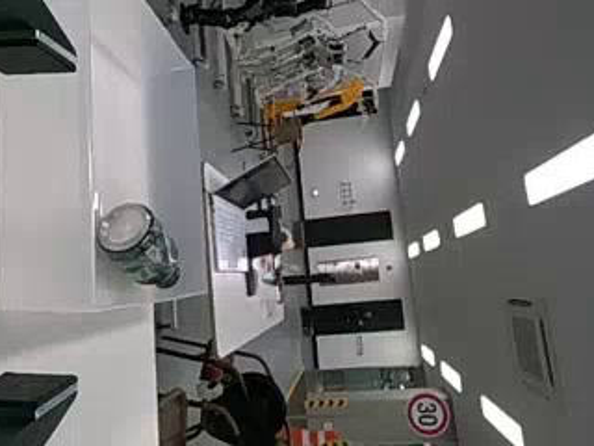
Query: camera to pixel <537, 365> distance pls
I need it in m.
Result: Roughly 3.654 m.
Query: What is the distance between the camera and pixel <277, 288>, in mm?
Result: About 2074 mm.
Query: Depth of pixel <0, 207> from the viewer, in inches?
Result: Roughly 12.3 in.
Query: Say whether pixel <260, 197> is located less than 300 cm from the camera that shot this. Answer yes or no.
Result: yes
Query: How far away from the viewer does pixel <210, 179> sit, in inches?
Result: I'd estimate 49.9 in.
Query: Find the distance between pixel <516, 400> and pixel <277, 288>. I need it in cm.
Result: It's about 336.4 cm.
